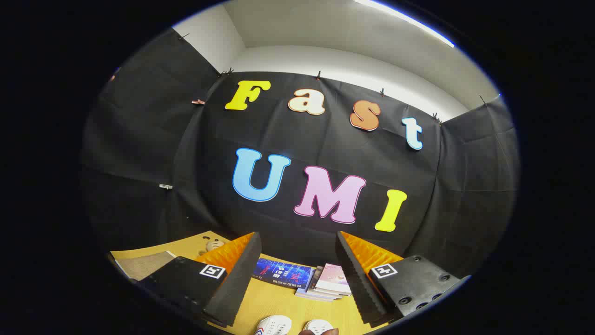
point 396,244 depth - 0.74 meters
point 256,155 depth - 0.90 meters
point 237,122 depth - 0.97 meters
point 397,132 depth - 0.85 meters
point 354,213 depth - 0.80 meters
point 262,234 depth - 0.81 meters
point 250,185 observed depth - 0.87 meters
